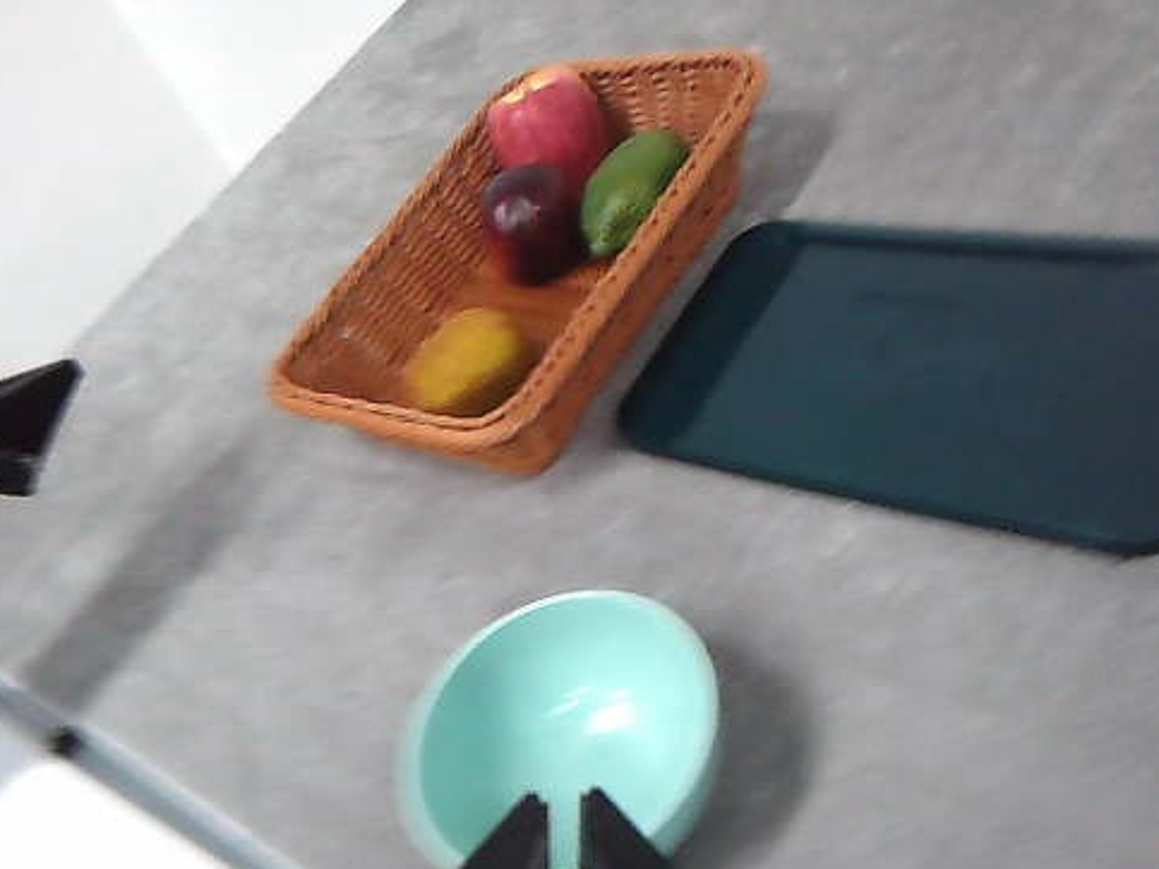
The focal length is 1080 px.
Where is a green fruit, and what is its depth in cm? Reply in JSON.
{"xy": [622, 188], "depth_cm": 58.3}
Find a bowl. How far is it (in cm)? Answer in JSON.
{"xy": [584, 692], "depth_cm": 44.9}
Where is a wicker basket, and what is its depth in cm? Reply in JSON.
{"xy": [425, 270], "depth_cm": 65.5}
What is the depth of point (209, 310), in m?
0.802
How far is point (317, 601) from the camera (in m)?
0.570
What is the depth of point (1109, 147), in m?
0.540
